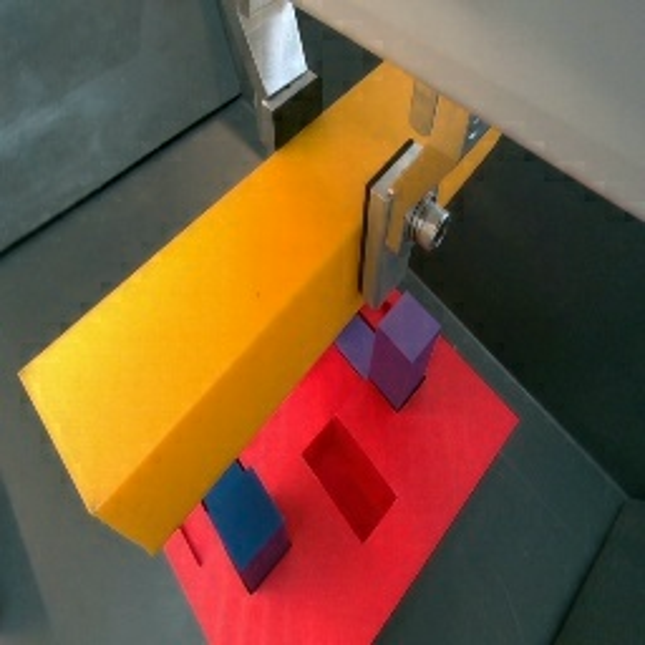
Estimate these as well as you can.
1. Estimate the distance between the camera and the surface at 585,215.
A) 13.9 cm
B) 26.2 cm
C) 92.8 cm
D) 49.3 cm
B
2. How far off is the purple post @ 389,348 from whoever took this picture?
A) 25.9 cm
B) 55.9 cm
A
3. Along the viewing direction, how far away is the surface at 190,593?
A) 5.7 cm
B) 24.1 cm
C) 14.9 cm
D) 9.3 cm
B
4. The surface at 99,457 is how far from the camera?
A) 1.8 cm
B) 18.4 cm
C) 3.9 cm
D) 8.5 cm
D
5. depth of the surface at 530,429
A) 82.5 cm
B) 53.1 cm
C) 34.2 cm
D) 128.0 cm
C
